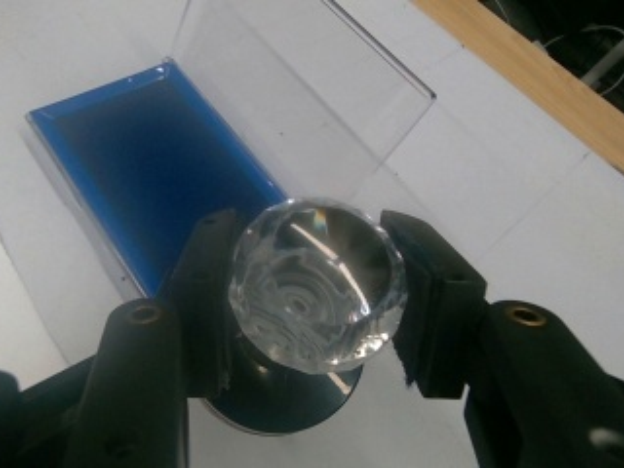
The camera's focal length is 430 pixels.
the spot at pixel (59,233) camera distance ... 0.19 m
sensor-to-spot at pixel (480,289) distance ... 0.08 m
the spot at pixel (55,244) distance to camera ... 0.19 m
